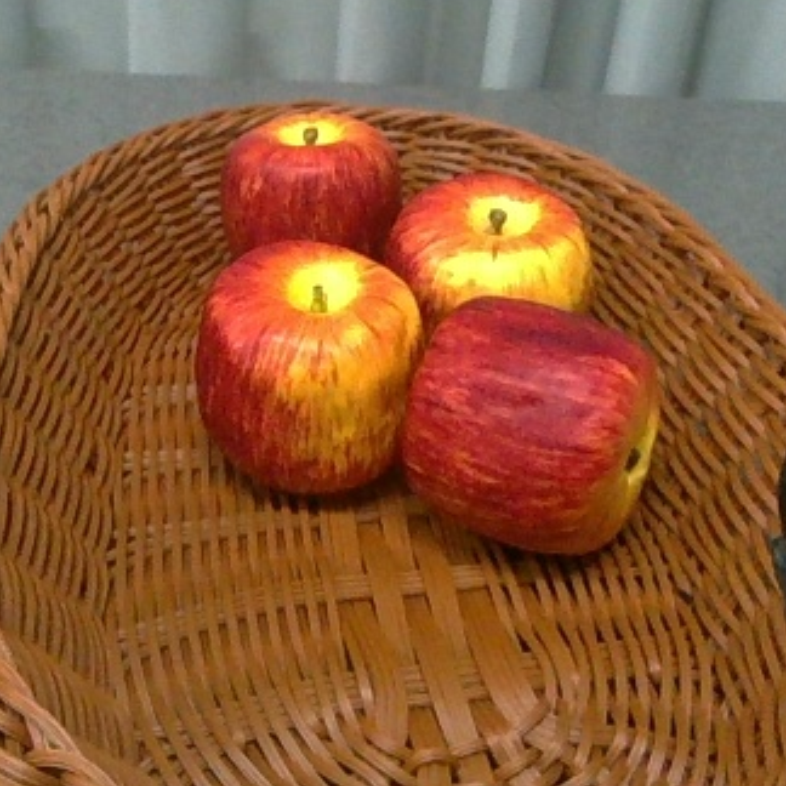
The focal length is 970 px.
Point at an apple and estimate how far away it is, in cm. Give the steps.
Position in the image: (530, 418)
Edges: (411, 398), (650, 454)
Apparent size = √((650 − 411)² + (454 − 398)²) = 245 px
Real size ≈ 6.6 cm
Distance = focal length × real size ÷ apparent size = 970 × 6.6 ÷ 245 = 26.1 cm
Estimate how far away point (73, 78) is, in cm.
64.3
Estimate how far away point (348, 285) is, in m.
0.28
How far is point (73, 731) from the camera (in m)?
0.18
